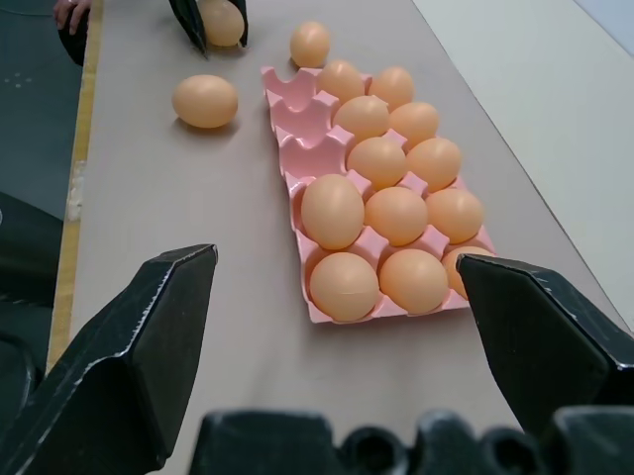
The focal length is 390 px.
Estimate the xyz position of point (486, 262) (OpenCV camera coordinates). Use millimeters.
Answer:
(39, 6, 88)

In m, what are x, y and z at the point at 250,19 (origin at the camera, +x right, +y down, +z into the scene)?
(-0.068, -0.234, 0.421)

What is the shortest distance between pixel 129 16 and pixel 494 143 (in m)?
0.380

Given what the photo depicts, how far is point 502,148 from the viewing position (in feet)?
1.279

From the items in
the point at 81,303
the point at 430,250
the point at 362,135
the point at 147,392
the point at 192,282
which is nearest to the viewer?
the point at 147,392

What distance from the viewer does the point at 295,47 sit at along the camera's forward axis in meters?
0.373

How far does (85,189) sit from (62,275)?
6.4 centimetres

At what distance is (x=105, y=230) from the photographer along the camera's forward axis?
0.789ft

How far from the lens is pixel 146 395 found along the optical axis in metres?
0.060

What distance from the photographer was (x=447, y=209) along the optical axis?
26.1cm

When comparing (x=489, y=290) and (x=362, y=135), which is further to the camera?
(x=362, y=135)

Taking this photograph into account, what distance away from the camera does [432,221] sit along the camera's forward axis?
0.262m

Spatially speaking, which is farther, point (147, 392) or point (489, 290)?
point (489, 290)

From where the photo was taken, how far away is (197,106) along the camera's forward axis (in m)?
0.285

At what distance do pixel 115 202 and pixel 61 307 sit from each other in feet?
0.248

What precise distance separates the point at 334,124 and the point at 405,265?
13.2 cm

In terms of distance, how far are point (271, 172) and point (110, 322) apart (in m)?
0.247

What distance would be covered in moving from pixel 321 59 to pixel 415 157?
162 millimetres

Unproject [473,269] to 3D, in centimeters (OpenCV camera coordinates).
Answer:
(3.9, 0.8, 9.5)

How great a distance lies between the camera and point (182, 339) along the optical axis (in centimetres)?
7.6

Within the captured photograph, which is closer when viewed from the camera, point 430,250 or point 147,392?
point 147,392

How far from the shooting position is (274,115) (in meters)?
0.300

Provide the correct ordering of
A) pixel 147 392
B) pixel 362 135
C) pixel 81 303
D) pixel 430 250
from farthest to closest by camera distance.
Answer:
pixel 362 135
pixel 430 250
pixel 81 303
pixel 147 392
